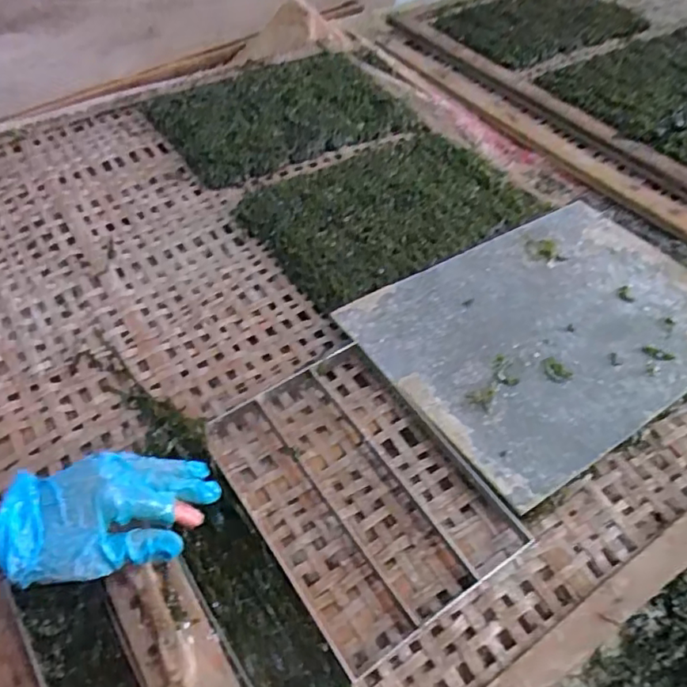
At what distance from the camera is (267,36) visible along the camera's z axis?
1.15m

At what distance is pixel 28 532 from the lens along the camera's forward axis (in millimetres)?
390

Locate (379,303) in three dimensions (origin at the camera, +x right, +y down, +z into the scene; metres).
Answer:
(0.039, -0.043, 0.644)

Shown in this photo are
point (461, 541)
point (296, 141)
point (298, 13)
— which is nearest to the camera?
point (461, 541)

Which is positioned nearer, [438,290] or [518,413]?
[518,413]

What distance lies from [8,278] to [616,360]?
2.296 feet

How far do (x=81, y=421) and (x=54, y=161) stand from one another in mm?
461

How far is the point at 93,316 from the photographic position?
0.67 metres

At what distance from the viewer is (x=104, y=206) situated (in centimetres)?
80.1

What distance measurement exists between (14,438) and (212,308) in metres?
0.24

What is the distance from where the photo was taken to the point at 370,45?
3.743 ft

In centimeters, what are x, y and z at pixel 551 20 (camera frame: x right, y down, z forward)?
(38.8, -60.4, 110.6)

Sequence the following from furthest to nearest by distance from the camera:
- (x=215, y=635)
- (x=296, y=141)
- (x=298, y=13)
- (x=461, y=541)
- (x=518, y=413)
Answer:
(x=298, y=13), (x=296, y=141), (x=518, y=413), (x=461, y=541), (x=215, y=635)

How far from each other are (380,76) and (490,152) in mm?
253

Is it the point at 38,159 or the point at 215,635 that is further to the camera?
the point at 38,159

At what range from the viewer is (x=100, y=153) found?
856 millimetres

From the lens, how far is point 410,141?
0.90 m

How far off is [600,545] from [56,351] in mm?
572

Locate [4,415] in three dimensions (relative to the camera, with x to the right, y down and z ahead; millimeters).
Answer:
(-341, 72, 594)

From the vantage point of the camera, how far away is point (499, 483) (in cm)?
50.6

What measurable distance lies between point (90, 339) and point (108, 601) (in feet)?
0.98

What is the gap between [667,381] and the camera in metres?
0.59

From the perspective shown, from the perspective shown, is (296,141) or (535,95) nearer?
(296,141)
